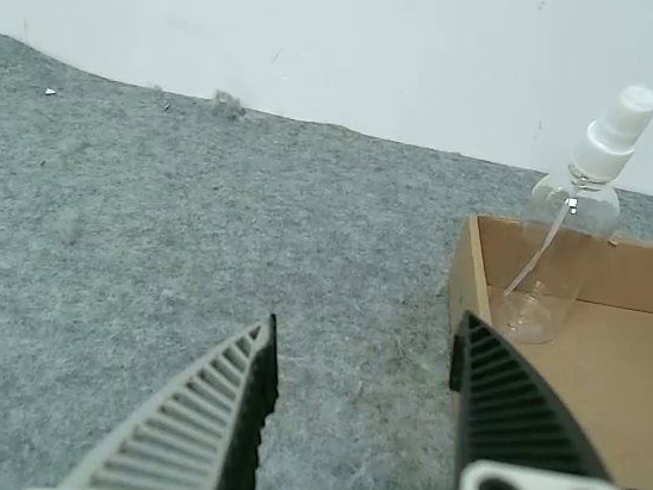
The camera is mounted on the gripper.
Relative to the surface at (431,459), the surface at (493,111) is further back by 23.3 centimetres.
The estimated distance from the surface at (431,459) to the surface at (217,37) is 46.4 centimetres.
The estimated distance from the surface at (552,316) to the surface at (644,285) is 9.1 centimetres.
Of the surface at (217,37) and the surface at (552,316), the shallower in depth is the surface at (552,316).
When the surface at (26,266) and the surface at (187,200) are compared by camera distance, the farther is the surface at (187,200).
